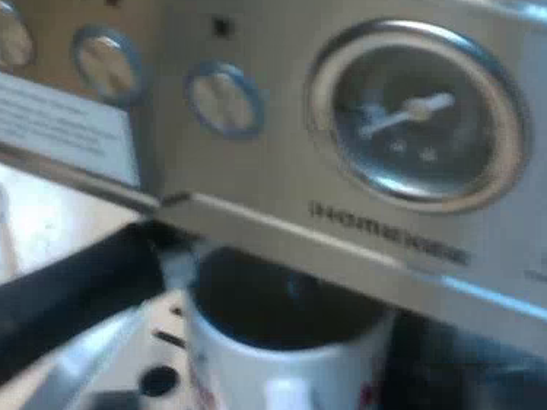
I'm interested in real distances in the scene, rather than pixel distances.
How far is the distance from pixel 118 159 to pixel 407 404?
21.7 centimetres

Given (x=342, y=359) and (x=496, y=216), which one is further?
(x=342, y=359)

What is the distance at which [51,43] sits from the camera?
21.5cm

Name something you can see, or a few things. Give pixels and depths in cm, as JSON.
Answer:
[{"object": "dark-handled holder", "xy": [13, 311], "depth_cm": 25.4}]

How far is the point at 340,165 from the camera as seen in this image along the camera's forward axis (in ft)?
0.657

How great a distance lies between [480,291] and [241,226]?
0.206 ft

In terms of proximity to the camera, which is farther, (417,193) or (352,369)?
(352,369)

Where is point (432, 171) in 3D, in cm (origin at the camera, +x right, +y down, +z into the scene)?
(3.4, -0.7, 19.1)

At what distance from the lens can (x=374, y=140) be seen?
0.193 meters

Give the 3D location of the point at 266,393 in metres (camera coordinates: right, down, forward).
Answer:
(-0.003, 0.066, 0.310)

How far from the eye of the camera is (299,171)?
0.680 feet

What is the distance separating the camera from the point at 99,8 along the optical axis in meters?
0.201

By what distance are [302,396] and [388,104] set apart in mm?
148

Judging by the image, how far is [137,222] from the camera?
27.9 cm

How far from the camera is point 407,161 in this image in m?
0.192

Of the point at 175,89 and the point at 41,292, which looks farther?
the point at 41,292

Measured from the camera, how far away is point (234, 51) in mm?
193

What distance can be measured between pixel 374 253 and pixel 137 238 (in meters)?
0.088
